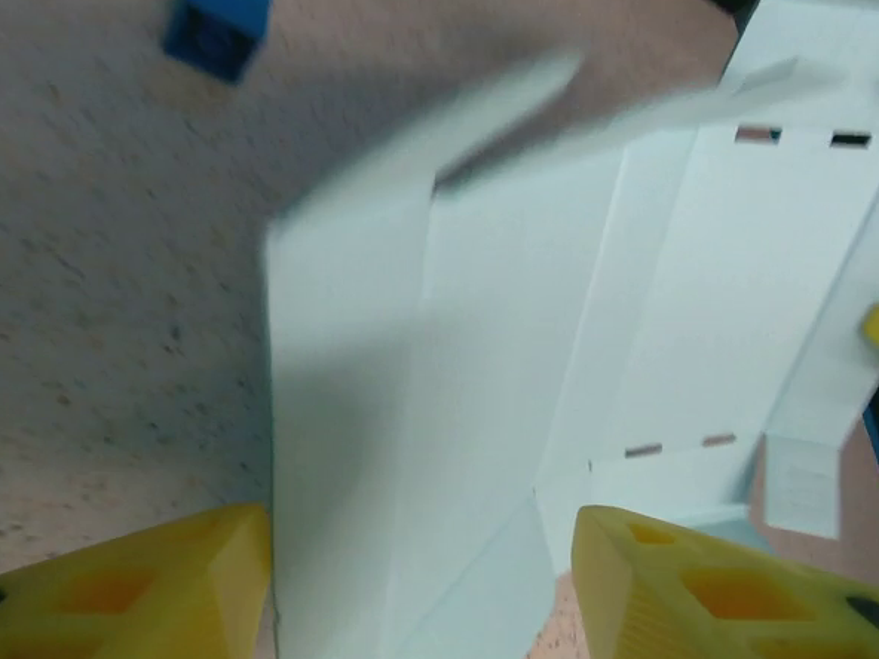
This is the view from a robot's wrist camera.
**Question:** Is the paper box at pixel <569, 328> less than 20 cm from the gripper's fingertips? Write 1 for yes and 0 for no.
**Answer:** 1

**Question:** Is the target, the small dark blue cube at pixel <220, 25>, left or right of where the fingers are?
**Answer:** Left

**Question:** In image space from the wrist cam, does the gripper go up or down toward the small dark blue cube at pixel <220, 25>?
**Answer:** Up

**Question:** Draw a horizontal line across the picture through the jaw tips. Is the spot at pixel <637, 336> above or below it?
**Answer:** Above

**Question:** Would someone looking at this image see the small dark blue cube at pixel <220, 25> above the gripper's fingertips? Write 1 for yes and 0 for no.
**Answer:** 1

